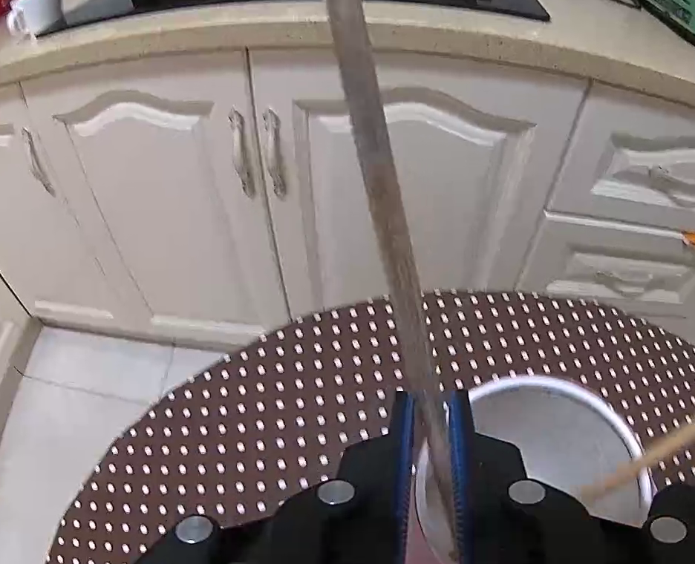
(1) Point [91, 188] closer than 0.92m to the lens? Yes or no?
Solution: yes
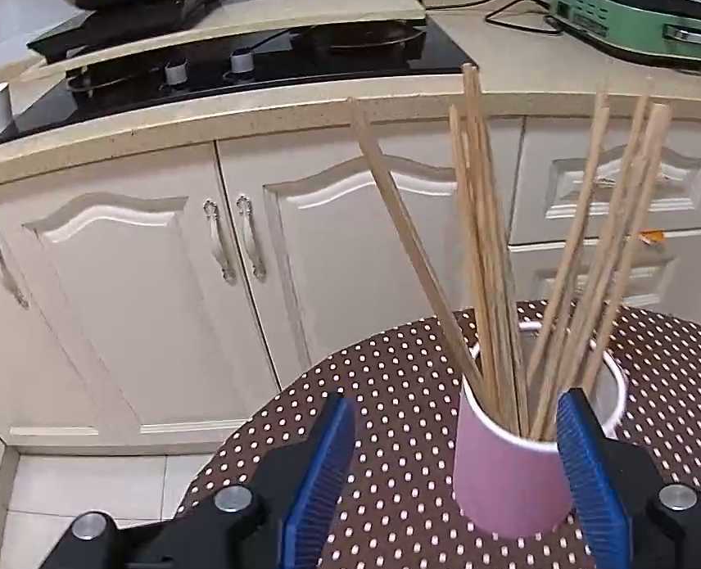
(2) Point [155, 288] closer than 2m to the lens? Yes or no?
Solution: yes
